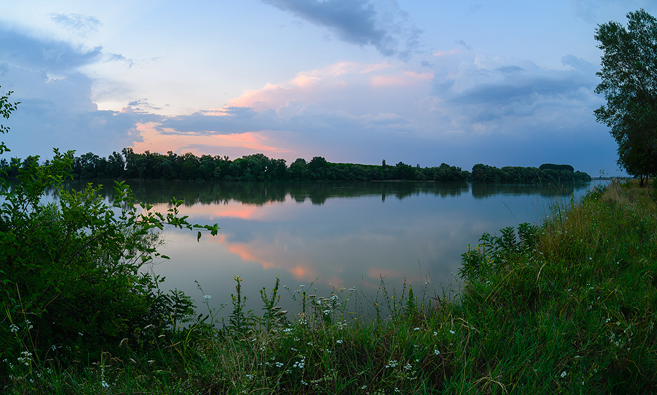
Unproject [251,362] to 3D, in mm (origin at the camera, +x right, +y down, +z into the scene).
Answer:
(-535, 1141, 2432)

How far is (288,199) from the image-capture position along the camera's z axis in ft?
105

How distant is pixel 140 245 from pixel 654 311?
183 inches

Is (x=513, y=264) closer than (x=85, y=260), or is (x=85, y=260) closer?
(x=85, y=260)

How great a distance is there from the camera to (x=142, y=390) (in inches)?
85.2

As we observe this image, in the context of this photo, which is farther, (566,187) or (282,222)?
(282,222)

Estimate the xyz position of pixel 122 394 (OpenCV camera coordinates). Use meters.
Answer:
(-1.25, 1.19, 2.13)

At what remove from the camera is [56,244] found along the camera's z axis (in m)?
3.35

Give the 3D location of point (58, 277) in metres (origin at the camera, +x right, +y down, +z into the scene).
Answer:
(-2.12, 0.63, 2.76)

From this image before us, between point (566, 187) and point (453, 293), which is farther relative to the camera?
point (566, 187)

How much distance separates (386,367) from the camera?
2268mm

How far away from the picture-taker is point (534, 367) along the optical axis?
2.43 meters

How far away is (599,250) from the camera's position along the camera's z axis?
17.2 feet

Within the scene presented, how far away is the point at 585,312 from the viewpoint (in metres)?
3.19

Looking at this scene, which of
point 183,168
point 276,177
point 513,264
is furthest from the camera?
point 276,177

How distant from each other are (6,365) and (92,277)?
0.83 meters

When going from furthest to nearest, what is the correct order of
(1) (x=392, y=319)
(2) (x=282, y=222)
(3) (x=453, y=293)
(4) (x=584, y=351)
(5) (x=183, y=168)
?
1. (5) (x=183, y=168)
2. (2) (x=282, y=222)
3. (3) (x=453, y=293)
4. (1) (x=392, y=319)
5. (4) (x=584, y=351)

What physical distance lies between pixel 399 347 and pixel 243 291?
17.4ft

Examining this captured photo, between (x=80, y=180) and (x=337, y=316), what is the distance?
6117 centimetres

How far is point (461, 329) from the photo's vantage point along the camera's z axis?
302cm

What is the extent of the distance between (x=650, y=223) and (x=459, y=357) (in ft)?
23.2

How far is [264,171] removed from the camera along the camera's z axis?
237ft

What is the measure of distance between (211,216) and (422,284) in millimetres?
15063
